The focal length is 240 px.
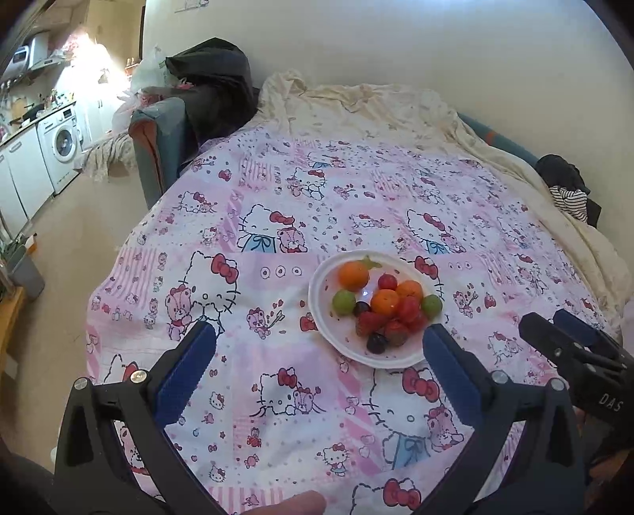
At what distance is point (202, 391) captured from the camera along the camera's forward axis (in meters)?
0.197

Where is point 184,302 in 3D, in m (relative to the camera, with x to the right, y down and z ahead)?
(-0.170, 0.061, 0.272)

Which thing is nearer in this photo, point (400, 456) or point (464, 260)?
point (400, 456)

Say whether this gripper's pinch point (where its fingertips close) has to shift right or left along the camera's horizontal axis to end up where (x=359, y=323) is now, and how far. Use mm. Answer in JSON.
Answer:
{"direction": "right", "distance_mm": 52}

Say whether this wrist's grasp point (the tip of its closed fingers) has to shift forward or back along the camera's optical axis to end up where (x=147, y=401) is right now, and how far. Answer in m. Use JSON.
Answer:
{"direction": "back", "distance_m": 0.079}

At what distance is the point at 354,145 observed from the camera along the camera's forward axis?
806mm

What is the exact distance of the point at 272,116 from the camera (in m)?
1.008

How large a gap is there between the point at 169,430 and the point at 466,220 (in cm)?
68.1

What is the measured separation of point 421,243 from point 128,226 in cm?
94.6

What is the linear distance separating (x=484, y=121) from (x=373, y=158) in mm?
1015

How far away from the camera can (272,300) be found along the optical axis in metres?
0.318

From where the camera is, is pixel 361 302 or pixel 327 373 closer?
pixel 327 373

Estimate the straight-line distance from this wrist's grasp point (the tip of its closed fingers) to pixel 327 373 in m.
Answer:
0.153

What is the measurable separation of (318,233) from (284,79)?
1202 mm

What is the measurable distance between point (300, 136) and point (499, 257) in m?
0.794

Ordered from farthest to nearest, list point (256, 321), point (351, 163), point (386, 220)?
point (351, 163) → point (386, 220) → point (256, 321)

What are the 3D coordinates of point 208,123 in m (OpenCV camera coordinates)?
(-0.402, -0.478, 0.734)

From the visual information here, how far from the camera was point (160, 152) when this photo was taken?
38.4 cm

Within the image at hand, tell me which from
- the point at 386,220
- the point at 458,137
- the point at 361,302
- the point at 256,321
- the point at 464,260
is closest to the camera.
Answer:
the point at 256,321

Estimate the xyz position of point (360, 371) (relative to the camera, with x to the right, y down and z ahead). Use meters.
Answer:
(0.048, 0.136, 0.256)

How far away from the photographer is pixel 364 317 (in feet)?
0.964

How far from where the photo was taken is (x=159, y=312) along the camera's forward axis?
25.8cm

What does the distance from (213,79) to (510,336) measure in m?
1.288

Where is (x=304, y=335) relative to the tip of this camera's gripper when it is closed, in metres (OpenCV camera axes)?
(-0.017, 0.062, 0.149)

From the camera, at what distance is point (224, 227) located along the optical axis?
36.1 cm

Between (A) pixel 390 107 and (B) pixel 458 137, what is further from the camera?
(A) pixel 390 107

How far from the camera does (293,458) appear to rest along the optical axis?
0.170 metres
